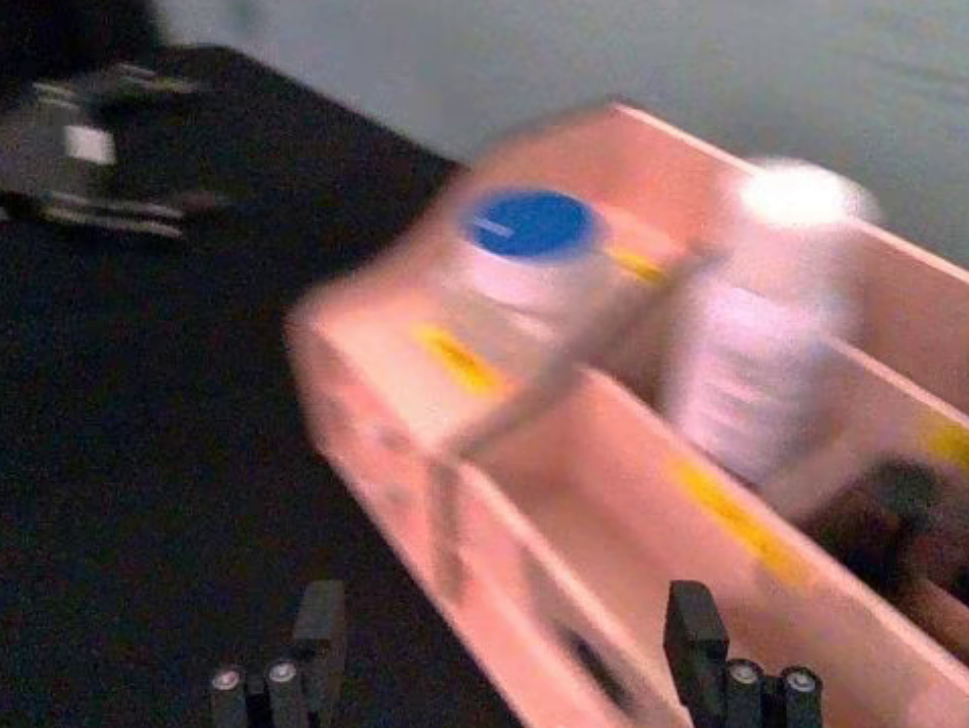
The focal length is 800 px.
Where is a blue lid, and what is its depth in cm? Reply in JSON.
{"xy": [522, 222], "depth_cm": 30.0}
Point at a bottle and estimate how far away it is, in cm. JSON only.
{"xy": [761, 317], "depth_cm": 22.2}
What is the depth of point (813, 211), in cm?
20.5
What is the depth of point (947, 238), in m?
0.37
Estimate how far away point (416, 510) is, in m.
0.35
